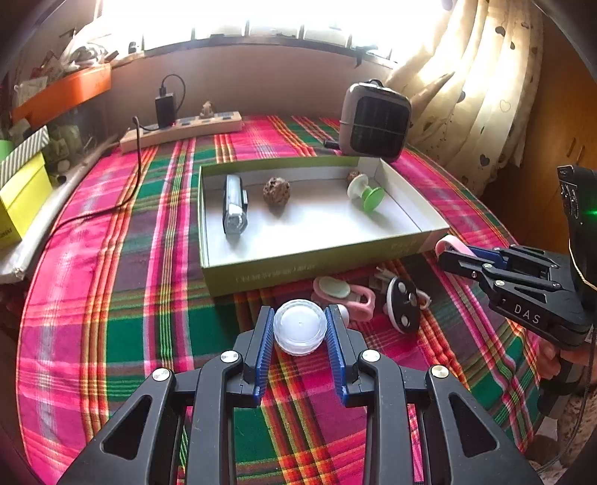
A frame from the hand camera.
How much distance separates the camera from the surface at (298,245)? A rough figure will do. Answer in a sentence.
Answer: That's 8 in.
Who is nearer to the camera, the surface at (277,350) or the surface at (299,232)? Tell me briefly.
Answer: the surface at (277,350)
Tell me the distance from the camera to the surface at (474,260). A rough figure will do. Answer in a sentence.
Answer: It's roughly 6 in from the lens.
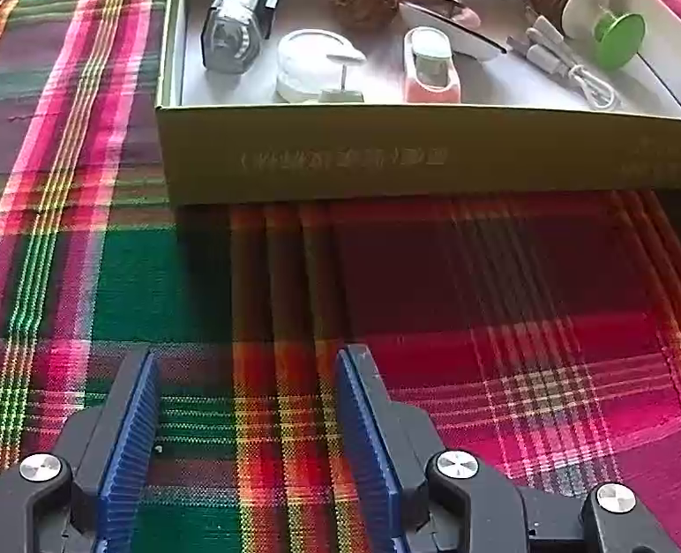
How much distance separates the camera from the surface at (183,226)? A rough figure will do. Answer in a sentence.
Answer: That's 6 in.
Who is nearer to the camera, the surface at (445,245) or the surface at (47,511)? Tell me briefly.
Answer: the surface at (47,511)
Tell me the distance from the camera to the surface at (453,293). A rough figure will do. Answer in a sentence.
Answer: It's roughly 6 in from the lens.
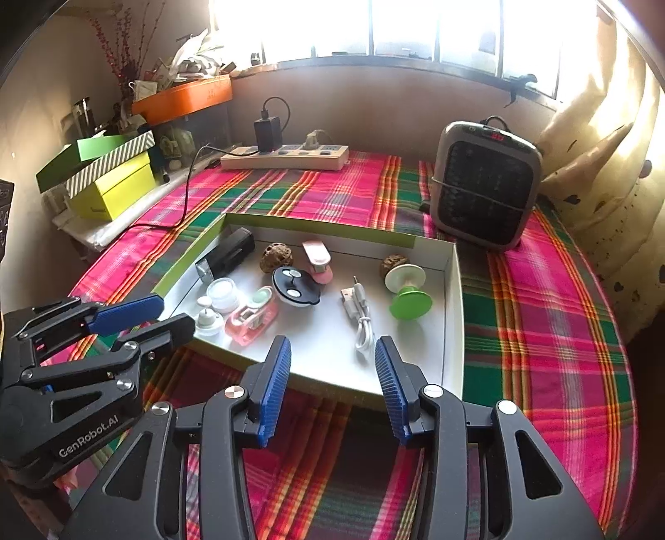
How much distance separates the camera from the surface at (405,477)? A rough figure will do. Answer in a sentence.
Answer: That's 5 in.
Who is nearer to the camera, the surface at (369,292) or the surface at (131,255)? Tell me briefly.
Answer: the surface at (369,292)
Tell me the distance from the camera to the surface at (307,95). A rough figure will do. Answer in a sentence.
Answer: It's roughly 19 in from the lens.
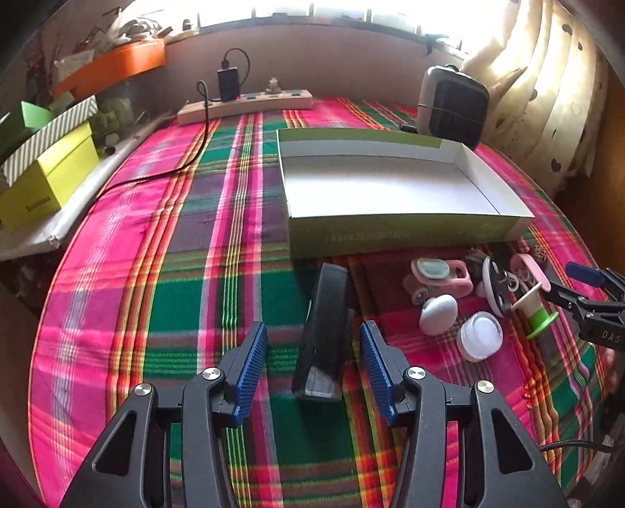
How much distance separates the camera from the surface at (450,201)? A rough figure will do. Answer in a sentence.
Answer: That's 8 in.
Who is nearer to the camera, the surface at (142,107) or the surface at (208,433)? Tell me briefly.
Answer: the surface at (208,433)
Tell me the distance from the camera to the surface at (242,242). A rough figure will do. Answer in a sentence.
Answer: It's roughly 7 in from the lens.
